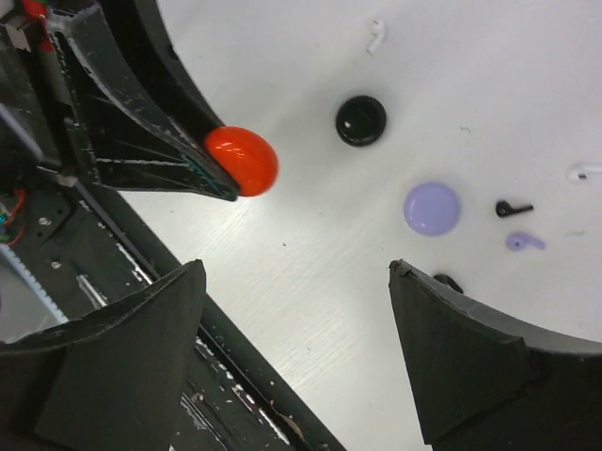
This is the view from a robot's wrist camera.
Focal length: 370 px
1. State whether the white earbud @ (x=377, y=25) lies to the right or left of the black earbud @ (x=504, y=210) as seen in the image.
Left
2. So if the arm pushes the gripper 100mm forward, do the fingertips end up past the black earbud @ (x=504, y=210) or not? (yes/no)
No
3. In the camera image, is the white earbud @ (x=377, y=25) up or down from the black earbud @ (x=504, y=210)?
Up
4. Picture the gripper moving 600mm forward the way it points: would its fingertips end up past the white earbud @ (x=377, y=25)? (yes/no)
Yes
